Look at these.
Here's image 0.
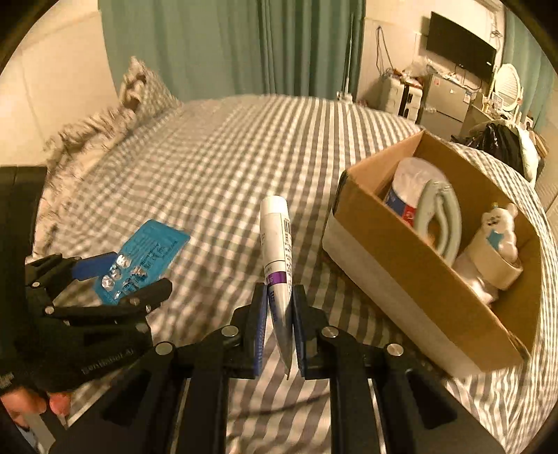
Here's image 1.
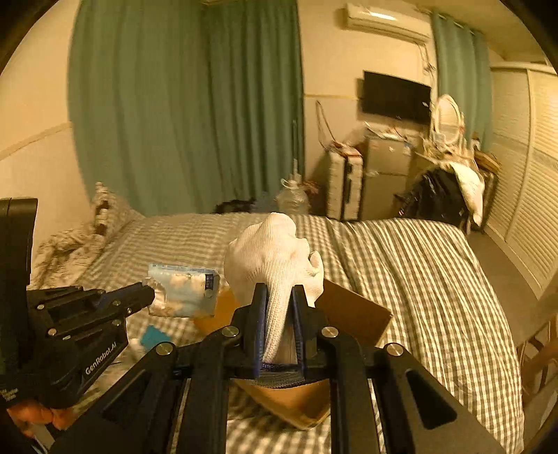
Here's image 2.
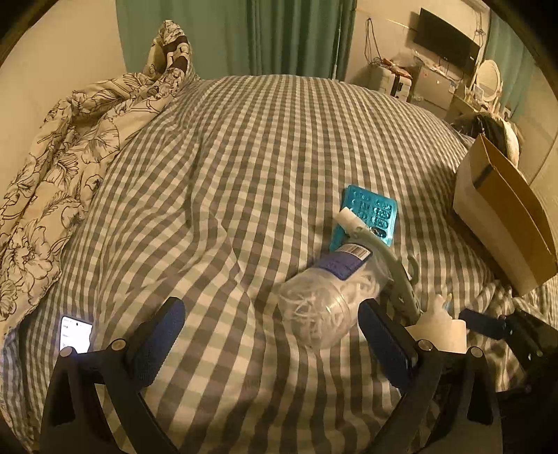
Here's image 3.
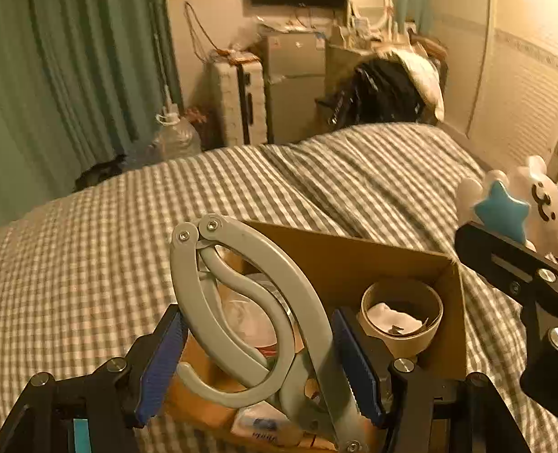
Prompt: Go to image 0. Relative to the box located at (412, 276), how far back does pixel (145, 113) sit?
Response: 307 millimeters

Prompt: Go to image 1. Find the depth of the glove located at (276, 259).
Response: 129 millimeters

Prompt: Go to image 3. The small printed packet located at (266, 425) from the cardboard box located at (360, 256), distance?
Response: 170 millimeters

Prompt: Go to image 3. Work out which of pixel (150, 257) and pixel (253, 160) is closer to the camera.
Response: Pixel (150, 257)

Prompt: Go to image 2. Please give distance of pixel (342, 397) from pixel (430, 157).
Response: 402 millimeters

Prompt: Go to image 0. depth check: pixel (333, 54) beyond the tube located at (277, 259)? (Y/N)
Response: Y

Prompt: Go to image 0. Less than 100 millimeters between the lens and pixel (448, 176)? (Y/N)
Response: N

